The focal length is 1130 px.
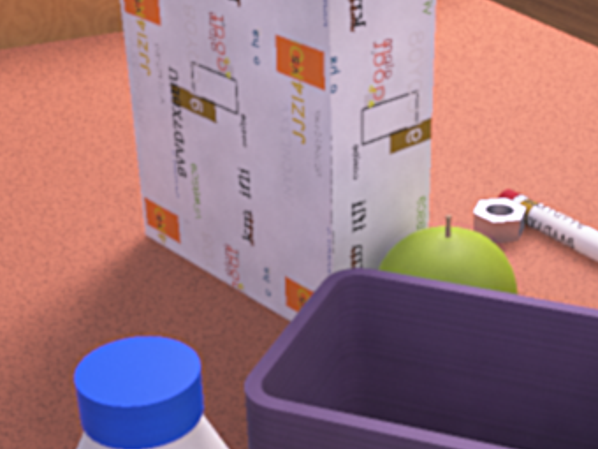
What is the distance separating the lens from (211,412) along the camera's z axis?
479 mm

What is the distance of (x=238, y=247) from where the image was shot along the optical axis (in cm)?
55.5

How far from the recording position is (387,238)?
518 mm

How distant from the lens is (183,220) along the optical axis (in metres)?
0.588

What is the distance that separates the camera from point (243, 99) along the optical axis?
51.2 cm

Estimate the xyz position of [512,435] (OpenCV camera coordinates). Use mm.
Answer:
(84, 83, 435)

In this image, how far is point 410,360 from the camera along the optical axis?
43.8 cm

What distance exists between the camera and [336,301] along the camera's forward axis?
16.87 inches

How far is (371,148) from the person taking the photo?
1.609 ft

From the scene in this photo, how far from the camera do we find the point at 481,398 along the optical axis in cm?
43.3
